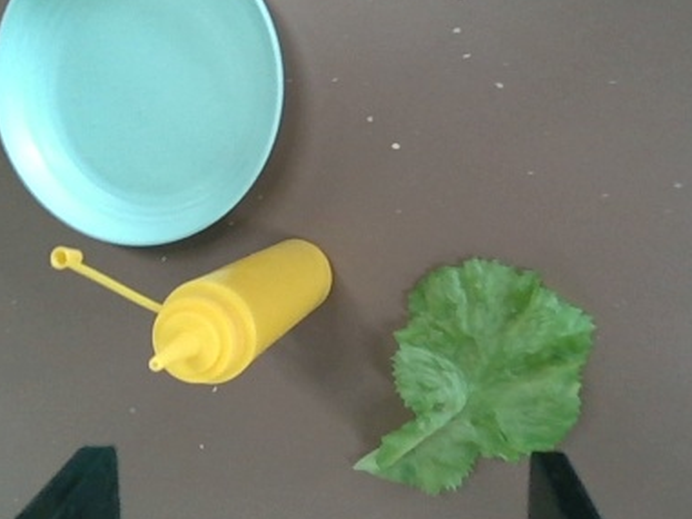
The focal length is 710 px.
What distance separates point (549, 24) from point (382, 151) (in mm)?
121

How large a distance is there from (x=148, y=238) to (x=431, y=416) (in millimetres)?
205

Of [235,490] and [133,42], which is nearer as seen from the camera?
[133,42]

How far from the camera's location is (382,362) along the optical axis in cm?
44.6

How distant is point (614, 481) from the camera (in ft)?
1.383

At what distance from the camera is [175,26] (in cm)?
43.7

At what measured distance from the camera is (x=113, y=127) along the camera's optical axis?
460mm

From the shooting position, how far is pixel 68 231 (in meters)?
0.487

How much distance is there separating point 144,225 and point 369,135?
0.154m

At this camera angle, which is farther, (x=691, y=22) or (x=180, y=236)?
(x=180, y=236)

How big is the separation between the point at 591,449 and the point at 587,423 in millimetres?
16

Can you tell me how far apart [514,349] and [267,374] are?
0.161m

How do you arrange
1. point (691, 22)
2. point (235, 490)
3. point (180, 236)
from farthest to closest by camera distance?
point (235, 490)
point (180, 236)
point (691, 22)

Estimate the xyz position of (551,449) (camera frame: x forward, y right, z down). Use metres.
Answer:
(0.415, 0.121, 0.111)

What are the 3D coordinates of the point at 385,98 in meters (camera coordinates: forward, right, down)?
(0.417, 0.024, -0.097)

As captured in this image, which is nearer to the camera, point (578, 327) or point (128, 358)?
point (578, 327)

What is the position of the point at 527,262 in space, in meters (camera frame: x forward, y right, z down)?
(0.413, 0.108, 0.001)

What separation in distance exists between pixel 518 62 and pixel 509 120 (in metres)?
0.034

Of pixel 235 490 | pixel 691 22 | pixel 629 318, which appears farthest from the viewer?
pixel 235 490

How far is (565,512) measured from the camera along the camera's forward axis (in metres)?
0.122

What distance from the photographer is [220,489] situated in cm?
48.9

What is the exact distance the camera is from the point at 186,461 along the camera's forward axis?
492mm

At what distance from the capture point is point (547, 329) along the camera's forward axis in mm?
398
